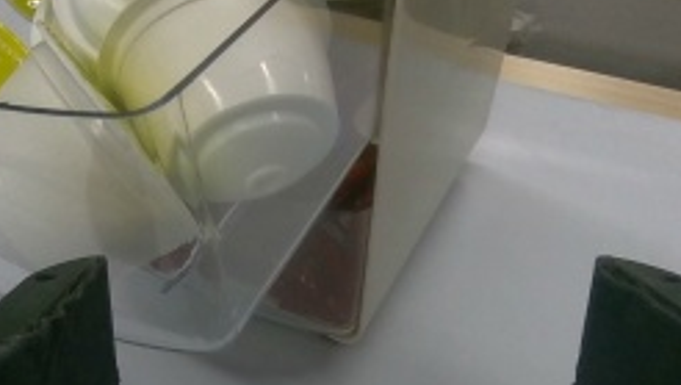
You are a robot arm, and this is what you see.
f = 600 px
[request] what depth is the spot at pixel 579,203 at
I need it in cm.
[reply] 30.6cm
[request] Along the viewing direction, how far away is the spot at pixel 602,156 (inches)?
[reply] 13.4in
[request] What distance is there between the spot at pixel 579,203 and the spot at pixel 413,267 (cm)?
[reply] 9.8cm
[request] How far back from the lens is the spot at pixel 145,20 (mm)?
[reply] 118mm
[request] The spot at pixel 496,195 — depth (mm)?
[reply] 308mm
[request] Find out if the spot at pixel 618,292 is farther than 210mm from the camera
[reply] no
